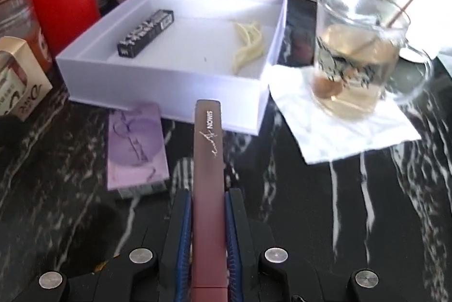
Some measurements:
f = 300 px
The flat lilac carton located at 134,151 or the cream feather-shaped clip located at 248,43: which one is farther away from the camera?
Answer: The farther one is the cream feather-shaped clip.
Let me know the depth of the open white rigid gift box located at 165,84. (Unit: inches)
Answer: Depth: 10.5 in.
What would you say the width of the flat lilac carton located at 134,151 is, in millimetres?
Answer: roughly 51 mm
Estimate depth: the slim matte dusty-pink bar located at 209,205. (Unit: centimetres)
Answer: 11.2 cm or so.
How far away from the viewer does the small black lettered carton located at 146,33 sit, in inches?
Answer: The depth is 15.4 in.
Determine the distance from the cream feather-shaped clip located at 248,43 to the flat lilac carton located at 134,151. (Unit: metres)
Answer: That's roughly 0.201 m.
